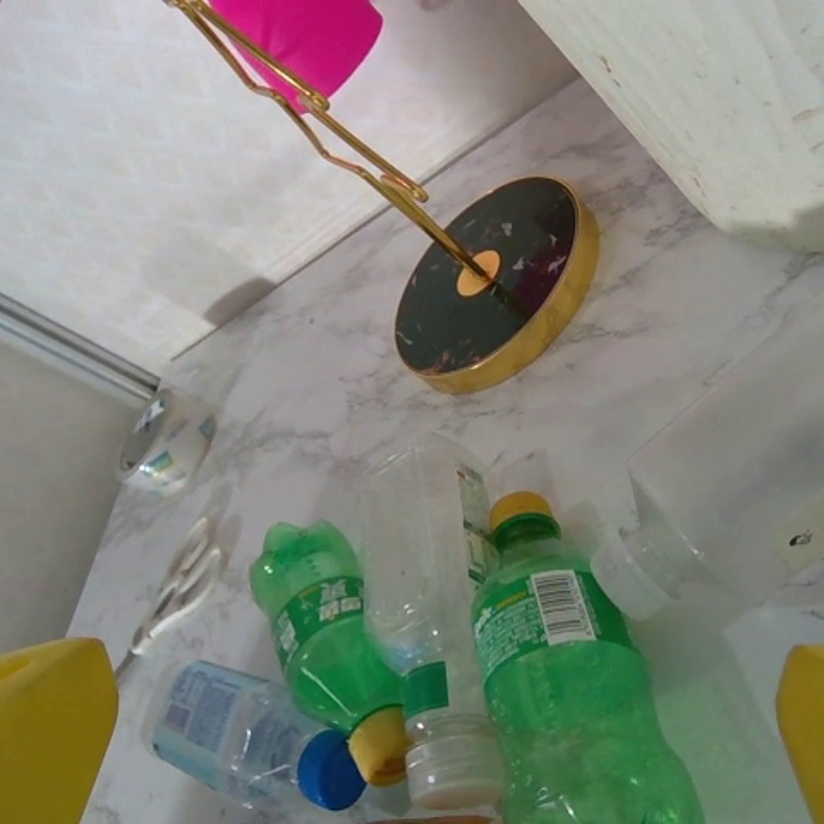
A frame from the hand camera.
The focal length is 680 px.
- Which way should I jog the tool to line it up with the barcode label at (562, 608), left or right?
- right
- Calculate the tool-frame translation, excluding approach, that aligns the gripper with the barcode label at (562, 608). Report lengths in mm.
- right 41 millimetres; down 92 millimetres
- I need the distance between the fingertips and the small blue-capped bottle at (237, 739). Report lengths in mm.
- 289 millimetres
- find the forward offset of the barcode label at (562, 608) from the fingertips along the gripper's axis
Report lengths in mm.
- 123 millimetres
